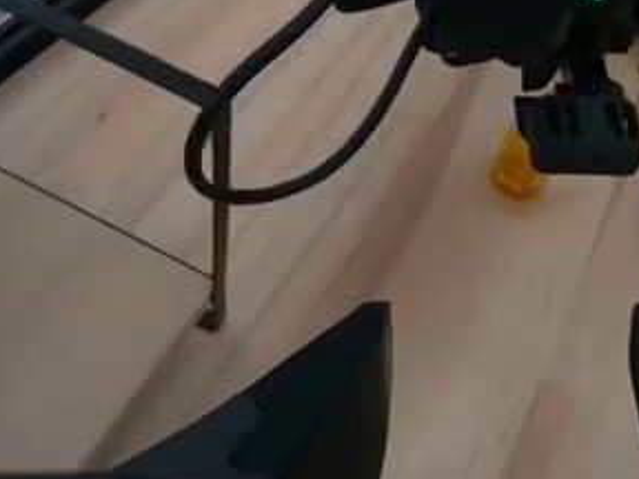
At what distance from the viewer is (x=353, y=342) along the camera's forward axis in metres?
0.090

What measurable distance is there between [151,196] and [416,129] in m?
0.185

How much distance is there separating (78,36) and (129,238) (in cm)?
13.5

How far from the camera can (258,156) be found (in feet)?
1.597

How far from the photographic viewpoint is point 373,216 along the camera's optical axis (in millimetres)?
471

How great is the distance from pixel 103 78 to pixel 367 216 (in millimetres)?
200

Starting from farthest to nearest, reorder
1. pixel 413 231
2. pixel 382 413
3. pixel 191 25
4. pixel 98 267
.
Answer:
pixel 191 25 > pixel 413 231 > pixel 98 267 > pixel 382 413

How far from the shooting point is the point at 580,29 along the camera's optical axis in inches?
13.14

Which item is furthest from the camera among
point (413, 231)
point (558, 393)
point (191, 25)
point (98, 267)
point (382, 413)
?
point (191, 25)

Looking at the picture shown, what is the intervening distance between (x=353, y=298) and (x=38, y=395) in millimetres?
172

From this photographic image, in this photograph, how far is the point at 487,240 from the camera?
1.540ft

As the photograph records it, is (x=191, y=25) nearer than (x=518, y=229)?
No

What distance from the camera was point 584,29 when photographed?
332mm

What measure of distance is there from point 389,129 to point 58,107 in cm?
21.4

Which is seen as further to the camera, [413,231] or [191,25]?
[191,25]

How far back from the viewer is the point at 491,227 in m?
0.475

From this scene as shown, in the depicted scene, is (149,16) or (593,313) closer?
(593,313)

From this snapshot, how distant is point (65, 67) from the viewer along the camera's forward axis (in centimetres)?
51.0

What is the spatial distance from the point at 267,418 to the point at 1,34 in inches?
19.13

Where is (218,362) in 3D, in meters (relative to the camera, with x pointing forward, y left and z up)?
(0.410, 0.052, -0.067)

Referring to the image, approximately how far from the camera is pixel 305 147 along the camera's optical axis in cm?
49.5

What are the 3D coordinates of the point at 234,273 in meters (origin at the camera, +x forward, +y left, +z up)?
(0.440, 0.048, -0.020)

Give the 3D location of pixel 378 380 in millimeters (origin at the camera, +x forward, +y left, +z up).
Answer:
(93, -8, -18)
